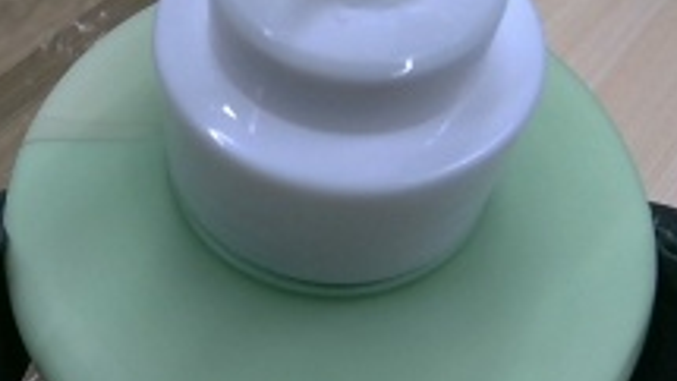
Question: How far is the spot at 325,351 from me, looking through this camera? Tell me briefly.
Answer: 7.6 centimetres, roughly.

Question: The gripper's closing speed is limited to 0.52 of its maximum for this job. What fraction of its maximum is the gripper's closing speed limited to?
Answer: The closing speed is limited to 0.52 of its maximum.

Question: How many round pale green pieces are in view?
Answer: One

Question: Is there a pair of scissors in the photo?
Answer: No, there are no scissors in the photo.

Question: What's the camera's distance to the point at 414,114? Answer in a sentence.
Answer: The camera is 6.3 centimetres from the point at 414,114.

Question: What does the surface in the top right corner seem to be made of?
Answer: Wood or wood-look material

